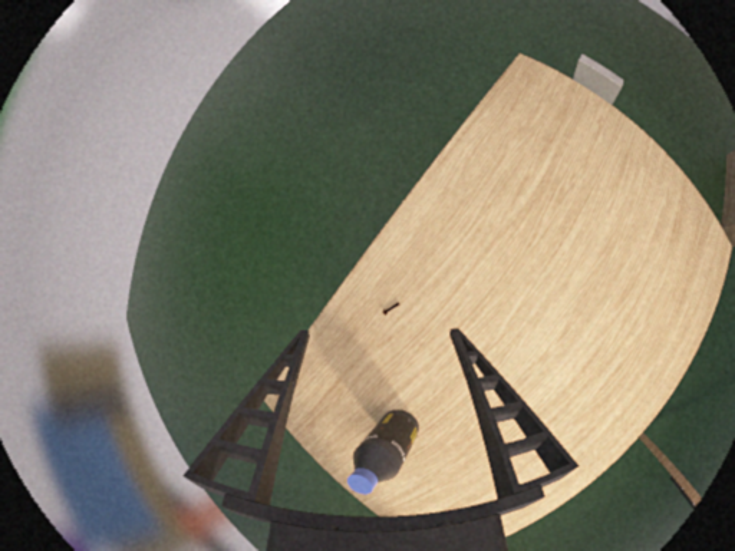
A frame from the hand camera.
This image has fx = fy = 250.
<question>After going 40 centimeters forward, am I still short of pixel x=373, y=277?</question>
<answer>no</answer>
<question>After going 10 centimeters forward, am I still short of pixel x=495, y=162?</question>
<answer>yes</answer>
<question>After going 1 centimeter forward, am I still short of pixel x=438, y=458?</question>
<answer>yes</answer>
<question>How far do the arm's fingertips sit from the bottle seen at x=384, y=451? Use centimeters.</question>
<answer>About 18.5 centimeters.</answer>
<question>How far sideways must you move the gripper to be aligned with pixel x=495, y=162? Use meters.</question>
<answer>Around 0.168 meters right.</answer>
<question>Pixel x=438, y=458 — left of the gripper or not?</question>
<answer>no</answer>
